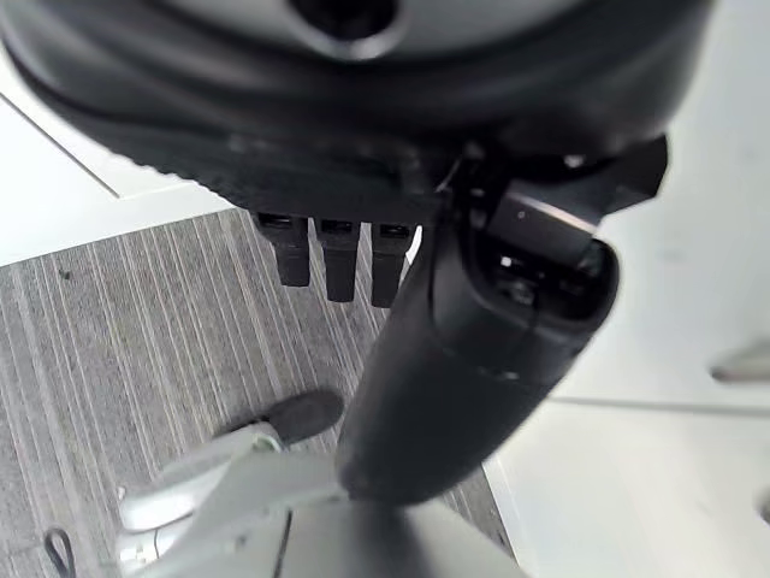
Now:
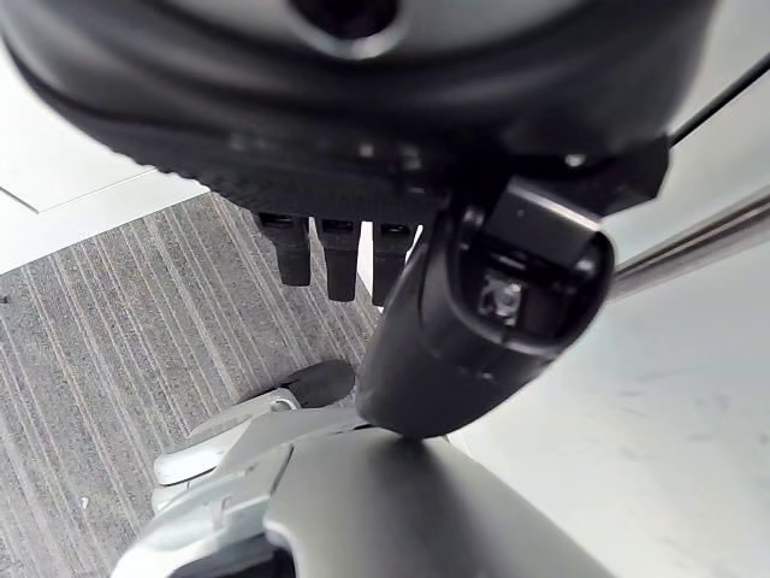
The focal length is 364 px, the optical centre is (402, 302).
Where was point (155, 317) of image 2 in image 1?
[215, 316]
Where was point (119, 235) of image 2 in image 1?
[190, 226]
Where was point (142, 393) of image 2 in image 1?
[192, 391]
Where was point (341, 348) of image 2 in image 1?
hidden
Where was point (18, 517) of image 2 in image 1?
[52, 498]
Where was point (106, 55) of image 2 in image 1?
on the gripper
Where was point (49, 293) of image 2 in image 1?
[113, 275]
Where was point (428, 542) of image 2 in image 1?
out of view
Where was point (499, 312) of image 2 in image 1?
moved
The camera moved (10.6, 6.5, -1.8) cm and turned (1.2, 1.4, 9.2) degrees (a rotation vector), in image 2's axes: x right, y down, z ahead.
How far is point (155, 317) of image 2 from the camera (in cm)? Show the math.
Match in image 1: (215, 316)
Lens distortion: small
Corrected for the turn = (215, 316) rotated by (-1.2, -1.4, -9.2) degrees = (209, 355)
Shift in x = 209 - 155 = 54 px
Pixels from centre = 209 - 402 = -193 px
Depth = (focal length * move right - pixels from centre * move ahead) / shift = (364 * 10.6 - (-193) * (-1.8)) / 54 = (3858.4 - 347.4) / 54 = 3511 / 54 = 65.0 cm
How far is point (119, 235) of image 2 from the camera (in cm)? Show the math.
Match in image 1: (190, 226)
Lens distortion: small
Corrected for the turn = (190, 226) rotated by (-1.2, -1.4, -9.2) degrees = (170, 269)
Shift in x = 170 - 119 = 51 px
Pixels from centre = 170 - 402 = -232 px
Depth = (focal length * move right - pixels from centre * move ahead) / shift = (364 * 10.6 - (-232) * (-1.8)) / 51 = (3858.4 - 417.6) / 51 = 3440.8 / 51 = 67.5 cm
